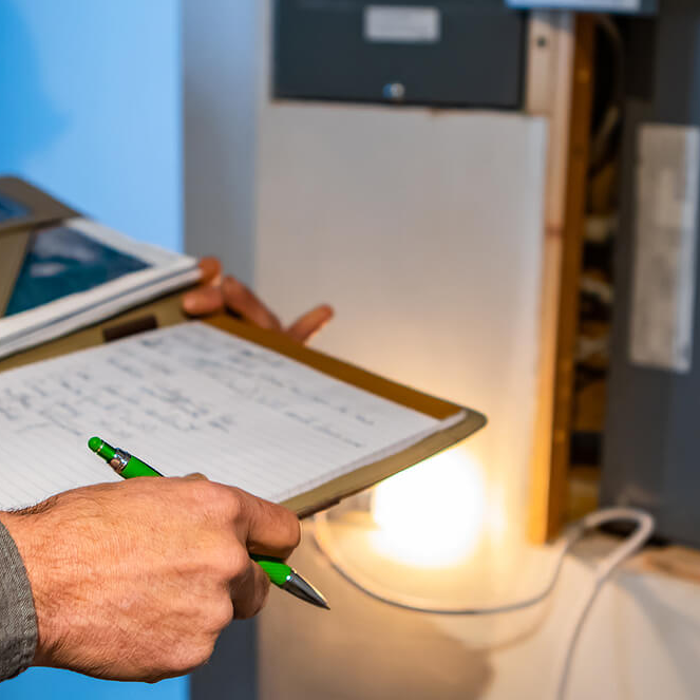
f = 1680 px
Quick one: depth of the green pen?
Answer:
0.89 metres
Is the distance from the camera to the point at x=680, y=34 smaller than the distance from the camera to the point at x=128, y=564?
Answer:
no
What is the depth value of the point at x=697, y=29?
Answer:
1.25 metres
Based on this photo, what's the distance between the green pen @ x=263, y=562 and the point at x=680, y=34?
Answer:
0.58 metres
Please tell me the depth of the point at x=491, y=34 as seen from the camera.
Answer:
1.31 metres
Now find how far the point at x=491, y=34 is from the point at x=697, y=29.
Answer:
0.16 metres
